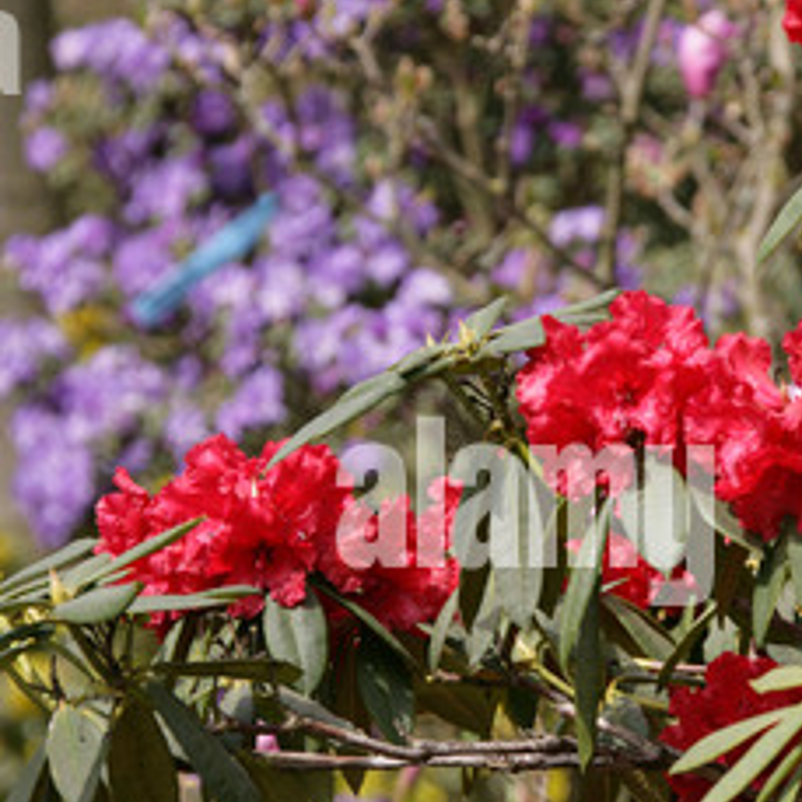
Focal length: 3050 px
**Question:** What length does the blue object in foliage have? Measure in m. Round it.
**Answer:** Approximately 0.2 m

